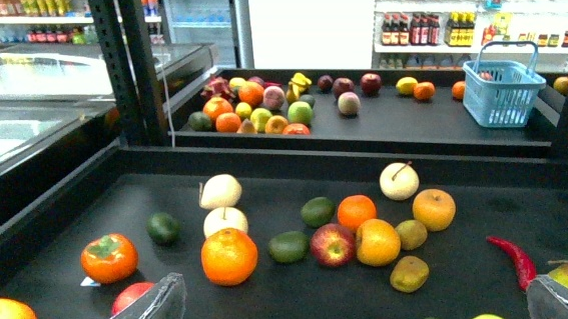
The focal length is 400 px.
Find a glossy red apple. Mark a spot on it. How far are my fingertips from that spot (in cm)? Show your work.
Where the fingertips would meet: at (352, 289), depth: about 10.0 cm
Glossy red apple: at (333, 242), depth: about 73.1 cm
Ahead = object depth - fingertip depth = 73.1 - 10.0 = 63.1 cm
Right of the fingertips: about 1.5 cm
Down from the fingertips: about 5.6 cm
Distance = sqrt(ahead^2 + right^2 + down^2) = sqrt(63.1^2 + 1.5^2 + 5.6^2) = 63.4 cm
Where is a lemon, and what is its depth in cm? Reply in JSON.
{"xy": [406, 85], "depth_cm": 188.7}
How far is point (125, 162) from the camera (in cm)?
107.4
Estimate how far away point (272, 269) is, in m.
0.748
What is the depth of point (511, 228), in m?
0.867
